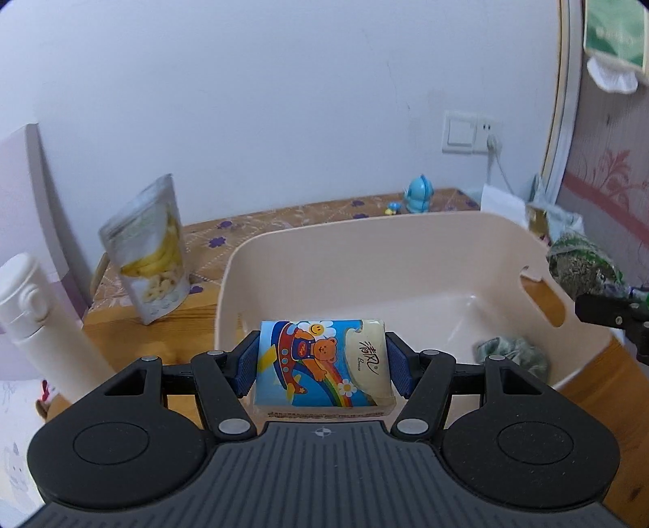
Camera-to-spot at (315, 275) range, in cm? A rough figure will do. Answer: 30 cm.
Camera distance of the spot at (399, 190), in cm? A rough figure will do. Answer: 61 cm.
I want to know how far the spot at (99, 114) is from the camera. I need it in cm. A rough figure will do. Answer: 35 cm.
